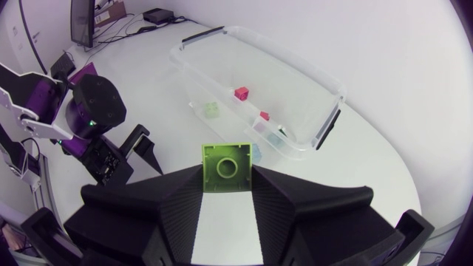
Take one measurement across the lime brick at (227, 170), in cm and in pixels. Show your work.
Physical size: about 2.9 cm
Opposite edges: (226, 144), (228, 191)
Apparent size = sqrt((228 - 226)^2 + (191 - 144)^2) = 47 px
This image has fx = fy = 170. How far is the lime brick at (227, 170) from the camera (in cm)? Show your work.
Distance = focal length * physical size / apparent size = 170 * 2.9 / 47 = 10.5 cm
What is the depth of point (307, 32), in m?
0.443
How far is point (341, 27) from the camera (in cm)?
34.7
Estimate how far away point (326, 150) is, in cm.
36.6
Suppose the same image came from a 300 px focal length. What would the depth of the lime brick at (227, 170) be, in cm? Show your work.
Distance = focal length * physical size / apparent size = 300 * 2.9 / 47 = 18.5 cm
